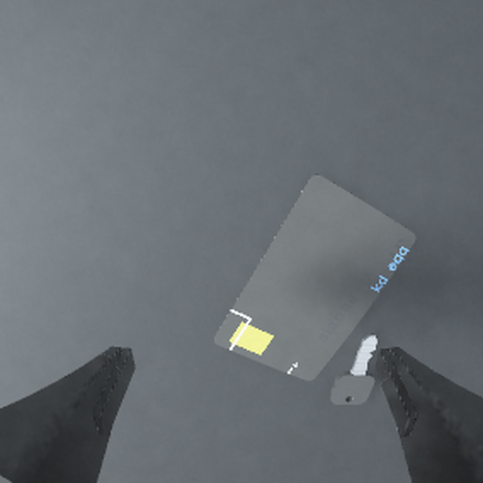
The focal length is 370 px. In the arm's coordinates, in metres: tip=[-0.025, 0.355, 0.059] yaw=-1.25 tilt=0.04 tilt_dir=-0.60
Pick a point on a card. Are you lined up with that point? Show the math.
Card: at (315, 281)
Where the gripper would land: (250, 280)
Offset right in the picture ≈ 0.027 m
Offset up in the picture ≈ -0.001 m
Picture right, in the arm's axes = (cos(yaw), sin(yaw)) = (cos(-1.25), sin(-1.25)) = (0.315, -0.949)
Picture up, in the arm's axes = (-sin(yaw), cos(yaw)) = (0.949, 0.315)
Move = offset right × picture right + offset up × picture up = 0.027 × (0.315, -0.949) + (-0.001) × (0.949, 0.315) = (0.008, -0.026) m
New position = tip + move = (-0.025, 0.355) + (0.008, -0.026) = (-0.017, 0.329) m
Length of the move = √(0.008² + (-0.026)²) = 0.027 m
Lined up (within 0.02 m)? 0.027 ≥ 0.02, so no
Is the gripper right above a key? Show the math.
Key: at (356, 378)
Where the gripper would land: (250, 280)
Offset right in the picture ≈ 0.052 m
Offset up in the picture ≈ -0.054 m
Picture right, in the arm's axes = (cos(yaw), sin(yaw)) = (cos(-1.25), sin(-1.25)) = (0.315, -0.949)
Picture up, in the arm's axes = (-sin(yaw), cos(yaw)) = (0.949, 0.315)
Move = offset right × picture right + offset up × picture up = 0.052 × (0.315, -0.949) + (-0.054) × (0.949, 0.315) = (-0.035, -0.066) m
New position = tip + move = (-0.025, 0.355) + (-0.035, -0.066) = (-0.060, 0.289) m
Length of the move = √((-0.035)² + (-0.066)²) = 0.075 m
Lined up (within 0.02 m)? 0.075 ≥ 0.02, so no
